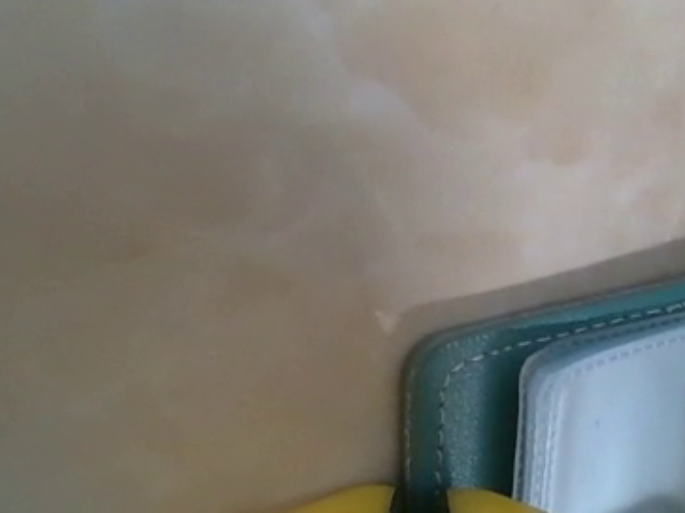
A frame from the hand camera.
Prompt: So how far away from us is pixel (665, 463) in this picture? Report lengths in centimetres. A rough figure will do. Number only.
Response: 10

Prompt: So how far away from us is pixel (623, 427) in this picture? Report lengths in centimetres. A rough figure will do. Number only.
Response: 9

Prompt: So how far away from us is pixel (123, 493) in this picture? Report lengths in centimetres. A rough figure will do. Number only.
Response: 8

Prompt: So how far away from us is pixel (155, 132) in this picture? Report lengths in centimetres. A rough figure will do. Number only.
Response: 7

